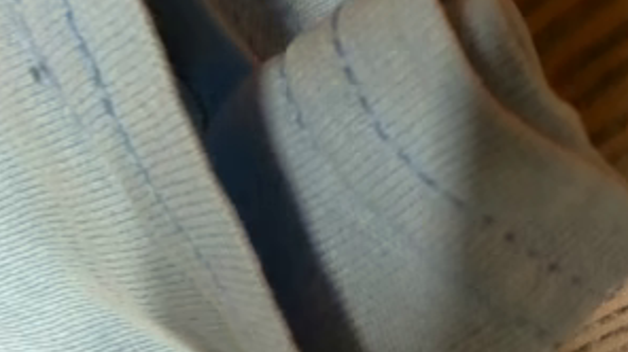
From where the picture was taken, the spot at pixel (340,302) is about 8.4cm away.
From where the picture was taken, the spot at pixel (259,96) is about 8.1cm away.
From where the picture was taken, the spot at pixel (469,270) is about 8.1cm away.
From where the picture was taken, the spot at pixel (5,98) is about 9.0cm away.
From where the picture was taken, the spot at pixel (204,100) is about 8.4cm away.
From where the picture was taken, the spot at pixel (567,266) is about 8.2cm away.
